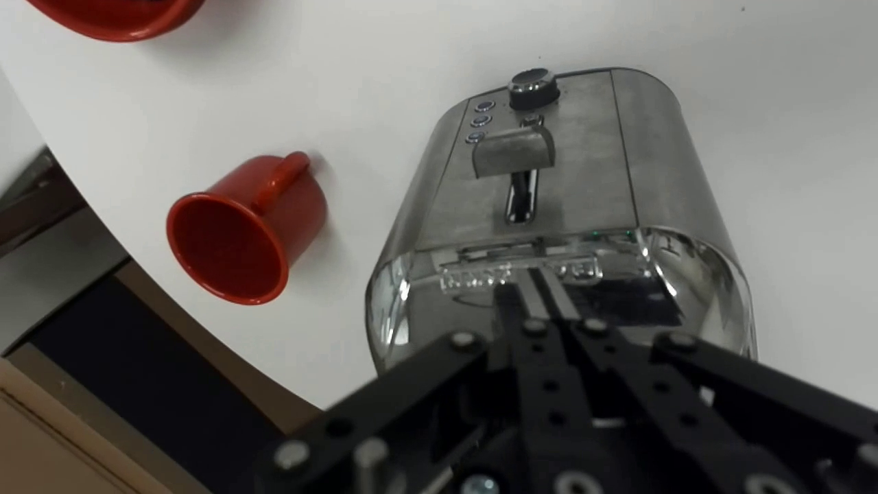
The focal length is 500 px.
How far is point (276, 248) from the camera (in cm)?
33.9
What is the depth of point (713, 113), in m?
0.304
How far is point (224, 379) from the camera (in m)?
0.916
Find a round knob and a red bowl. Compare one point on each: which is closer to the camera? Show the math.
Round knob: pixel (535, 91), depth ≈ 26.5 cm
Red bowl: pixel (151, 22), depth ≈ 29.5 cm
Comparison: 26.5 < 29.5
Closer: round knob
